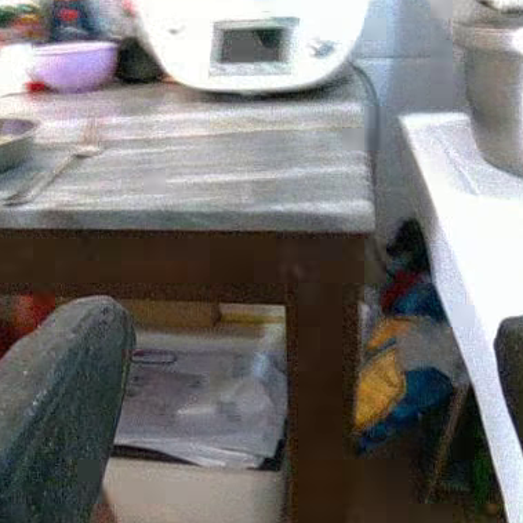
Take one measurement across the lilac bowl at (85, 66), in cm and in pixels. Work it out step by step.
Real size: about 12.4 cm
Edge pixels: (33, 66), (115, 66)
Apparent size = 115 - 33 = 82 px
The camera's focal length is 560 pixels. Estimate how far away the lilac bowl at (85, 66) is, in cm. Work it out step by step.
Distance = focal length * real size / apparent size = 560 * 12.4 / 82 = 84.7 cm
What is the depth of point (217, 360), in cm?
100.9
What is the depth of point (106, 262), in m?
0.45
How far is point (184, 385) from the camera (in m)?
0.96
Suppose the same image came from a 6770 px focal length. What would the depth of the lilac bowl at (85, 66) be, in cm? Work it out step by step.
Distance = focal length * real size / apparent size = 6770 * 12.4 / 82 = 1023.8 cm
